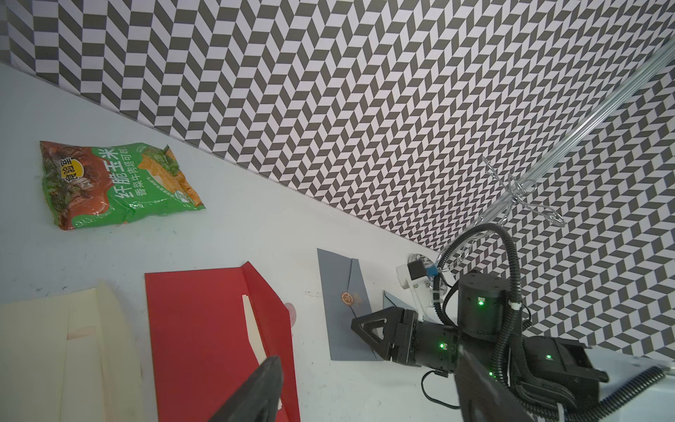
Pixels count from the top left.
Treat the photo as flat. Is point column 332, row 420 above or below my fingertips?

Point column 332, row 420 appears below the fingertips in the photo.

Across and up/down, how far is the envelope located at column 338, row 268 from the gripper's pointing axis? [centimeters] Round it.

It's 4 centimeters left and 23 centimeters down.

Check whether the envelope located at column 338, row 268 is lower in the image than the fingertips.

No.

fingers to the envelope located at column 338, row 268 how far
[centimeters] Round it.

It's 43 centimeters.

